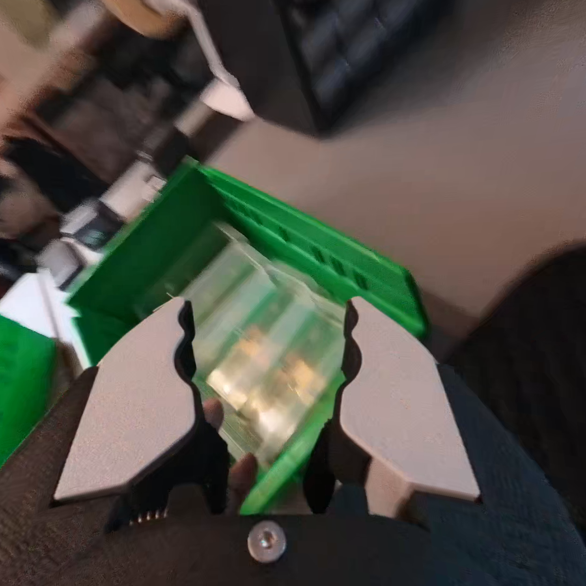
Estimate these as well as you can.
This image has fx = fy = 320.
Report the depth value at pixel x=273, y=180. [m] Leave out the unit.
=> 0.448
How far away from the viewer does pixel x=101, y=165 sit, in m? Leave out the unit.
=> 2.498
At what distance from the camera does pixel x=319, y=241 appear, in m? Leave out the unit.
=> 0.249
